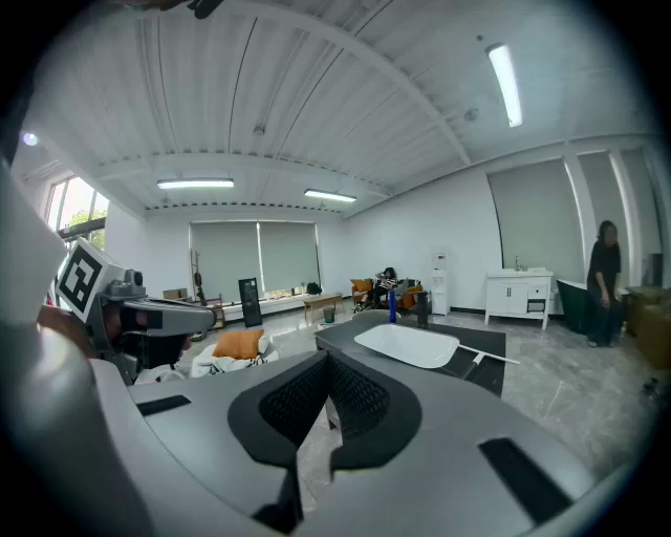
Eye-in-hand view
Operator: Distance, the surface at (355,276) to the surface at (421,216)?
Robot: 8.6 ft
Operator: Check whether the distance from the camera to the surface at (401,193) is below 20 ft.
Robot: yes
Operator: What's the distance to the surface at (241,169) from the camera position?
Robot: 6.8 ft
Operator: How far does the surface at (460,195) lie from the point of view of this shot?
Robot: 7.6 ft
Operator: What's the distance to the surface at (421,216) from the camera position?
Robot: 10.0 ft
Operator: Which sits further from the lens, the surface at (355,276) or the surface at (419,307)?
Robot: the surface at (355,276)
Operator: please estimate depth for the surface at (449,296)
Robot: 8.9 ft
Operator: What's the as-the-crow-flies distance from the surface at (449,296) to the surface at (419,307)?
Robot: 9.0 ft
